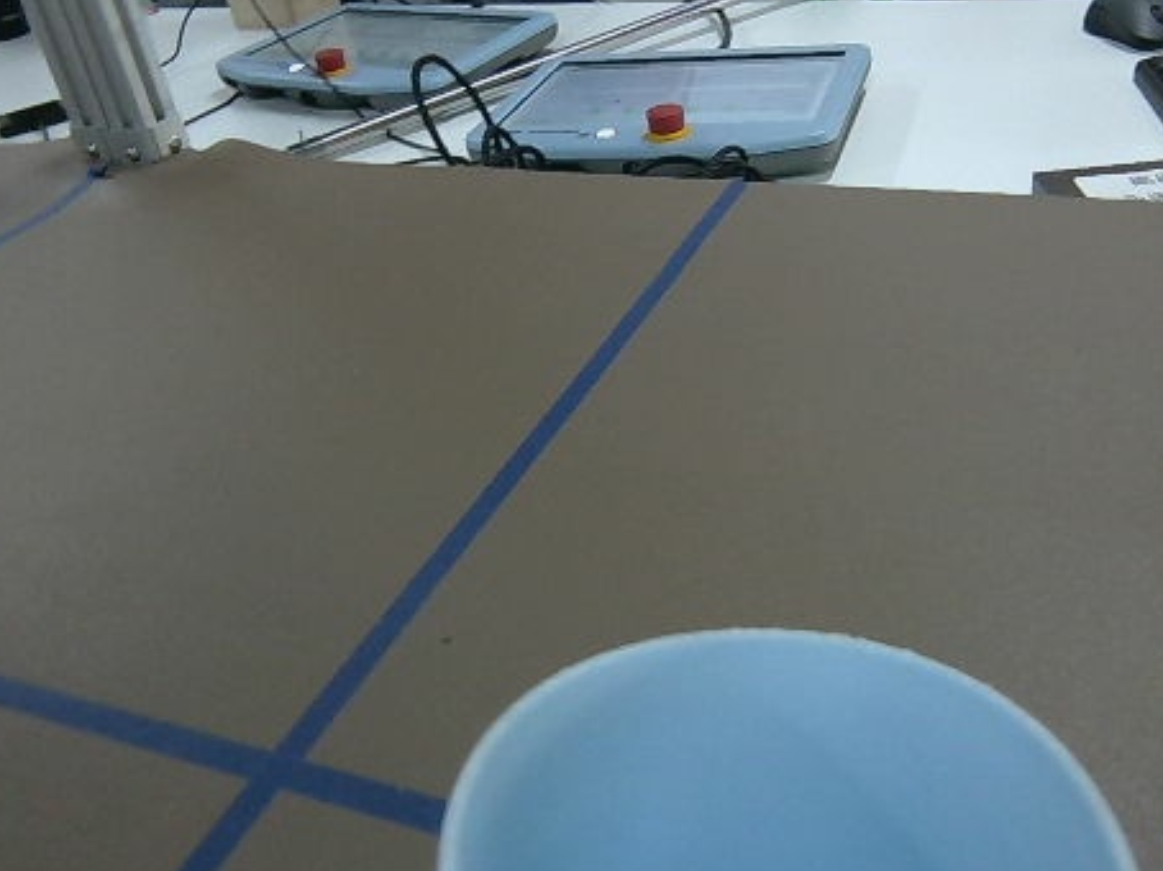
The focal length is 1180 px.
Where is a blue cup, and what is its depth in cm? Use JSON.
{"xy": [726, 813], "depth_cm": 16.3}
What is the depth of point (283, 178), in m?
0.696
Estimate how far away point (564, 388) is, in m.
0.470
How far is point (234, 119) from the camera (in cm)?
112.8
